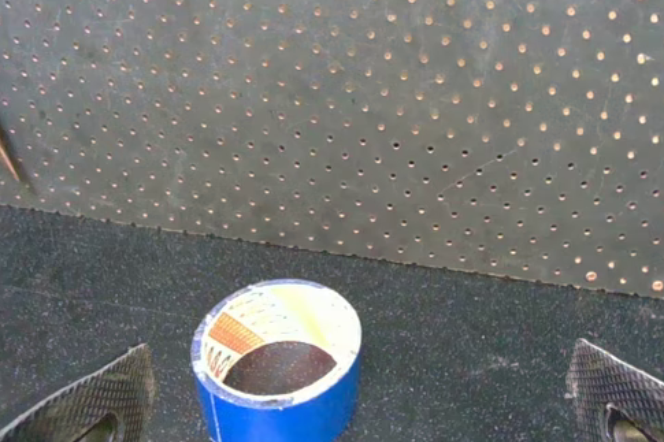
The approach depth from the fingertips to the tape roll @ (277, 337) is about 143 mm.
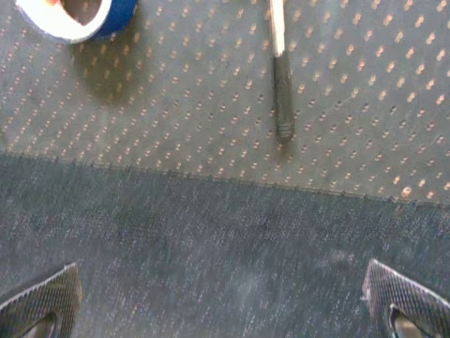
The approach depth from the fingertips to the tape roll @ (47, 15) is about 233 mm.
